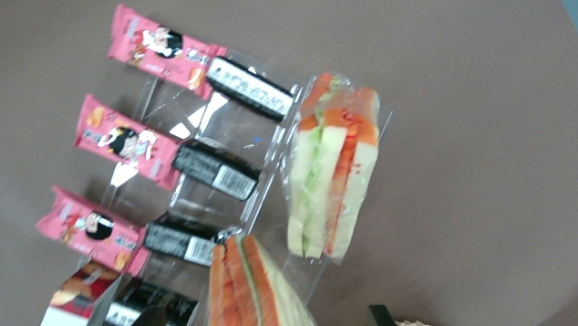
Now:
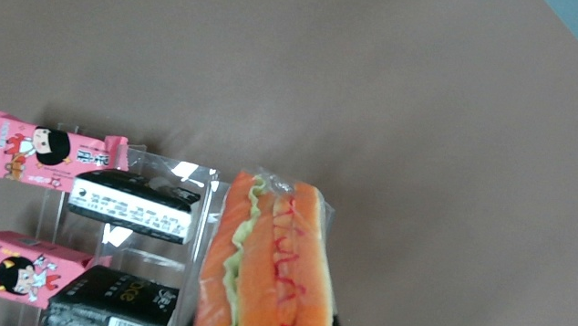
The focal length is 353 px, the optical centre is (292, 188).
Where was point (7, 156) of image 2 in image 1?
[132, 45]
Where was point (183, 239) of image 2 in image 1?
[284, 116]
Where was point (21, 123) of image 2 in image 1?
[147, 20]
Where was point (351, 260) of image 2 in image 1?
[375, 184]
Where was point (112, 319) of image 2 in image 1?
[222, 167]
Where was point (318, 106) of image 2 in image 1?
[370, 54]
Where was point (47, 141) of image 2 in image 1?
[166, 38]
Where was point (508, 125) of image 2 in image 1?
[515, 96]
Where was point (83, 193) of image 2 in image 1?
[219, 69]
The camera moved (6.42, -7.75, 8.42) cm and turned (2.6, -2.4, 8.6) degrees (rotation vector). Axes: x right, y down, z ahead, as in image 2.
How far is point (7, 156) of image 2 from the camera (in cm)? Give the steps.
Same point in image 1: (132, 45)
Lens distortion: small
Without the rotation = (132, 45) rotated by (-2.6, 2.4, -8.6) degrees = (134, 89)
Disparity in x = 134 - 7 = 127 px
Pixels from centre = 134 - 292 = -158 px
Depth = (focal length * move right - pixels from centre * move ahead) / disparity = (353 * 6.42 - (-158) * 8.42) / 127 = (2266.26 - (-1330.36)) / 127 = 3596.62 / 127 = 28.3 cm
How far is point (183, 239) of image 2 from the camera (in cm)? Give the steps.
Same point in image 1: (284, 116)
Lens distortion: small
Without the rotation = (284, 116) rotated by (-2.6, 2.4, -8.6) degrees = (289, 133)
Disparity in x = 289 - 183 = 106 px
Pixels from centre = 289 - 292 = -3 px
Depth = (focal length * move right - pixels from centre * move ahead) / disparity = (353 * 6.42 - (-3) * 8.42) / 106 = (2266.26 - (-25.26)) / 106 = 2291.52 / 106 = 21.6 cm
